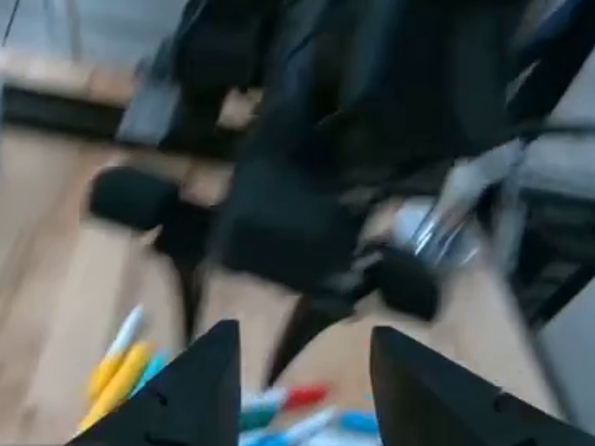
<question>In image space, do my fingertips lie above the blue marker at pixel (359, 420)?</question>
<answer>Yes.</answer>
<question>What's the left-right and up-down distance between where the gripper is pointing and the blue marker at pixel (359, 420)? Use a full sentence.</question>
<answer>The planar move that aligns the end effector with the blue marker at pixel (359, 420) is 0.063 metres to the right and 0.206 metres down.</answer>
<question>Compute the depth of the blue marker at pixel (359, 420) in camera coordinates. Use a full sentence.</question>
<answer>Seen from the camera, the blue marker at pixel (359, 420) lies at a depth of 0.410 metres.</answer>
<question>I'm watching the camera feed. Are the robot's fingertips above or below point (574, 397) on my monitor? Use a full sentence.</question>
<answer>The robot's fingertips appear above point (574, 397) in the photo.</answer>
